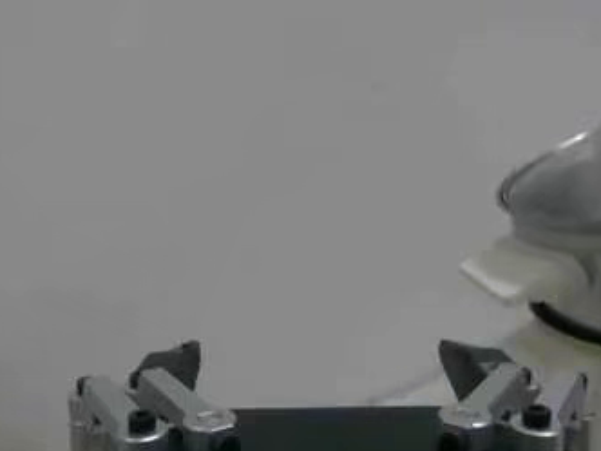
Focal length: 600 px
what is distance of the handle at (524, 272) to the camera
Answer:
12.9 in
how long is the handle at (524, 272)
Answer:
2.6 in
